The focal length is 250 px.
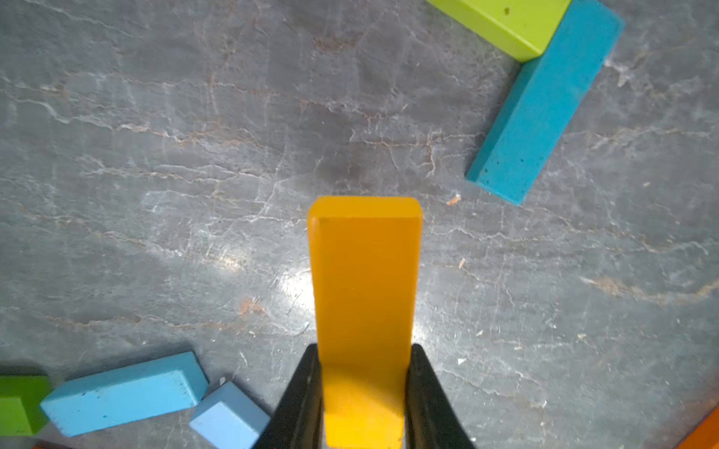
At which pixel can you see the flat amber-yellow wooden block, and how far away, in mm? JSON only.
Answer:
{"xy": [363, 272], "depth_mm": 67}

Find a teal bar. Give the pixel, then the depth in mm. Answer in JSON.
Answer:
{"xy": [545, 104], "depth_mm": 123}

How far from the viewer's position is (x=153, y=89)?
123mm

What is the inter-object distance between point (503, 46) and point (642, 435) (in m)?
0.319

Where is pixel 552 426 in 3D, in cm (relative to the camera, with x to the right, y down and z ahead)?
(15.5, 15.9, 20.4)

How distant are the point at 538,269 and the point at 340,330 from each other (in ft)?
0.498

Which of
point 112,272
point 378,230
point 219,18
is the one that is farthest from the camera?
point 112,272

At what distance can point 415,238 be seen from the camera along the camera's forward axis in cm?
6.4

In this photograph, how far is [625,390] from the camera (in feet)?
0.653

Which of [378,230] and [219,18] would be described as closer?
[378,230]

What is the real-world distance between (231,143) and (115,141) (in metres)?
0.058

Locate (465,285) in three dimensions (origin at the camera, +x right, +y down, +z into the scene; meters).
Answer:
(0.067, 0.041, 0.163)

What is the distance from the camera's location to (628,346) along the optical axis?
187 mm

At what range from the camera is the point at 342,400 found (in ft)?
0.276

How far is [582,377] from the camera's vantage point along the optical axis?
19.2 centimetres

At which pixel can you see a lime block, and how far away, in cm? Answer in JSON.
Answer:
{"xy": [502, 20], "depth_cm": 11.3}

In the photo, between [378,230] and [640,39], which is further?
[640,39]

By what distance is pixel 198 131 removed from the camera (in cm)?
12.9

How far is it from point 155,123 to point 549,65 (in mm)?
195

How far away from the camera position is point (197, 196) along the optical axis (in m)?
0.138
